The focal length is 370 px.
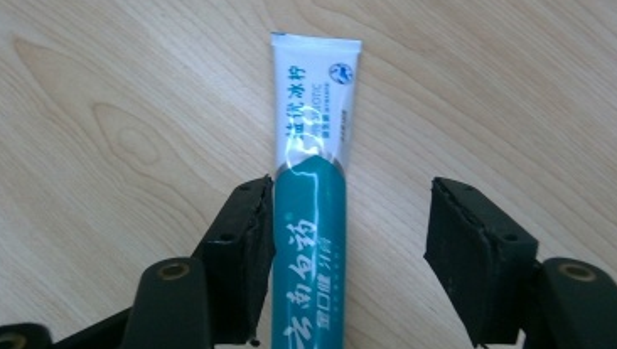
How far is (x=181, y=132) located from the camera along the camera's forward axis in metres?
0.187

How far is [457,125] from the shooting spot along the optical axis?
188 mm

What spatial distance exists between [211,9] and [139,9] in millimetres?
39

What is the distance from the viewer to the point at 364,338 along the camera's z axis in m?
0.168

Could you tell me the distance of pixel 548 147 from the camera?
186mm

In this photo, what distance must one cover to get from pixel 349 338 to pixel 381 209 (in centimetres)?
6.2

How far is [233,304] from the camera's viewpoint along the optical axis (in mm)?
72

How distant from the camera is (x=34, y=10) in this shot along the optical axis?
201 millimetres

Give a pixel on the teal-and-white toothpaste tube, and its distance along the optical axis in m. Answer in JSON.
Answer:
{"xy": [311, 233], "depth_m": 0.155}

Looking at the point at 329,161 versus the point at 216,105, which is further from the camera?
the point at 216,105

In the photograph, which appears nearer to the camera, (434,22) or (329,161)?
(329,161)

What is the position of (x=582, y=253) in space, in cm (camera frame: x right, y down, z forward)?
(13.7, 4.0, 17.6)

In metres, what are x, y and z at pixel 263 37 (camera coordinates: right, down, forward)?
(-0.024, -0.073, 0.197)

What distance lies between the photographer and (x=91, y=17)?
20.0 centimetres

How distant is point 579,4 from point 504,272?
212mm

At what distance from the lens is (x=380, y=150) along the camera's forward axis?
0.186 m

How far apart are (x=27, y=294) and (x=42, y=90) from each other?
0.101 metres
